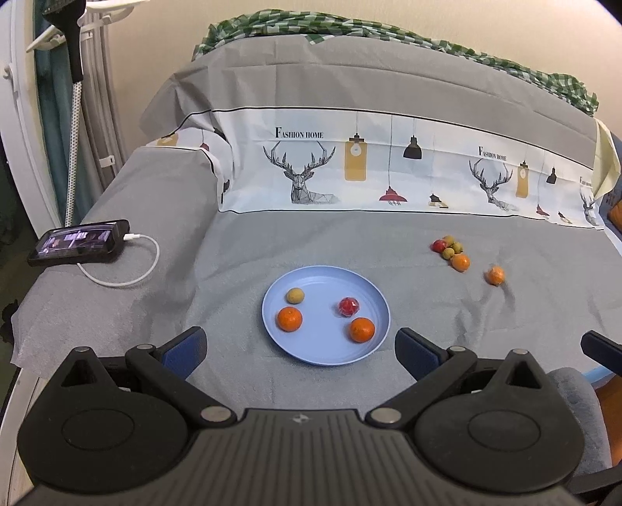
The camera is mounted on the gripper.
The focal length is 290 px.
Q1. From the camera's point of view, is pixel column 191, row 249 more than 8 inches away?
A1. yes

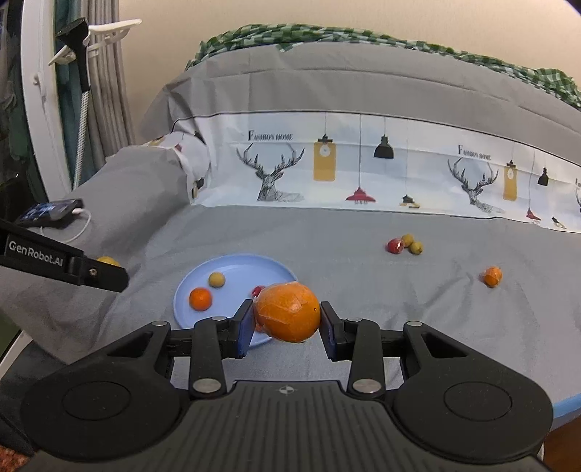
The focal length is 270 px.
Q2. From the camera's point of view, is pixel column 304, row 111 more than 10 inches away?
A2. yes

